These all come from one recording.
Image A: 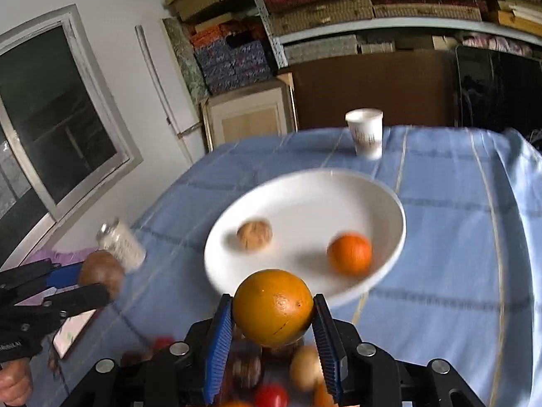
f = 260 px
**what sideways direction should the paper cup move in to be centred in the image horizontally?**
left

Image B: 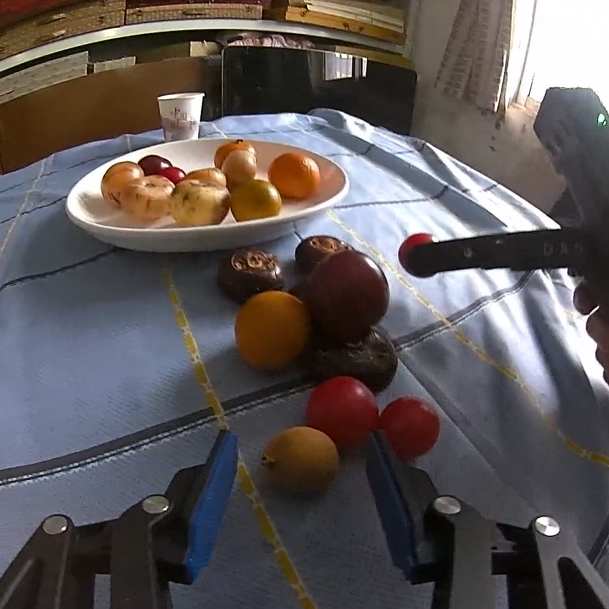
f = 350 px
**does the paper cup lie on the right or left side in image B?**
left

